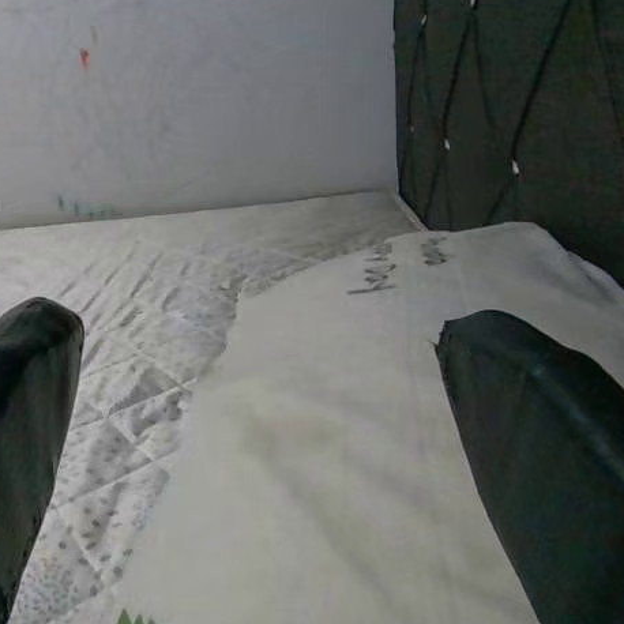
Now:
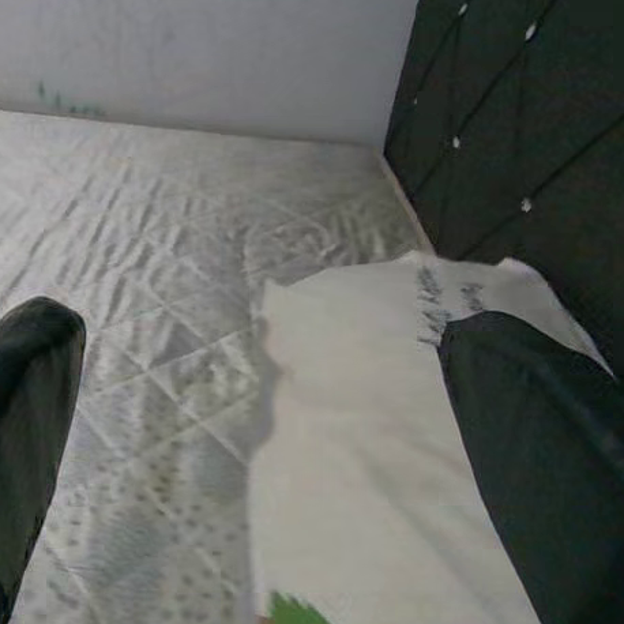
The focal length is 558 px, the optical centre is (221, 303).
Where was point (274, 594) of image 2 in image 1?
[122, 614]
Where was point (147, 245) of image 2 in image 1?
[136, 307]
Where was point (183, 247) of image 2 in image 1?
[172, 302]
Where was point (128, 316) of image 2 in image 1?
[100, 369]
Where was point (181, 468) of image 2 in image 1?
[119, 509]
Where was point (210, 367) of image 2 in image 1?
[178, 404]
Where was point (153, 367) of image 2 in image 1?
[114, 411]
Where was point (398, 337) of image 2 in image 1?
[319, 290]
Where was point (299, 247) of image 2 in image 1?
hidden
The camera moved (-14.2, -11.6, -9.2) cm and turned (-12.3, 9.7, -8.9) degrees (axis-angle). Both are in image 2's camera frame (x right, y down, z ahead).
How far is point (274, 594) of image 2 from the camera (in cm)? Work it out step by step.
Same point in image 1: (122, 614)
Lens distortion: small
Corrected for the turn = (122, 614) rotated by (12.3, -9.7, 8.9) degrees = (-3, 458)
Disparity in x = -3 − 274 = -277 px
Pixels from centre = -3 − 221 = -224 px
Depth = (focal length × move right − pixels from centre × move ahead) / disparity = (558 × (-14.2) − (-224) × (-9.2)) / (-277) = (-7923.6 − 2060.8) / (-277) = -9984.4 / (-277) = 36.0 cm
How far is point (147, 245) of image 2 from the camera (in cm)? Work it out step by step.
Same point in image 1: (136, 307)
Lens distortion: small
Corrected for the turn = (136, 307) rotated by (12.3, -9.7, 8.9) degrees = (43, 161)
Disparity in x = 43 − 147 = -104 px
Pixels from centre = 43 − 221 = -178 px
Depth = (focal length × move right − pixels from centre × move ahead) / disparity = (558 × (-14.2) − (-178) × (-9.2)) / (-104) = (-7923.6 − 1637.6) / (-104) = -9561.2 / (-104) = 91.9 cm
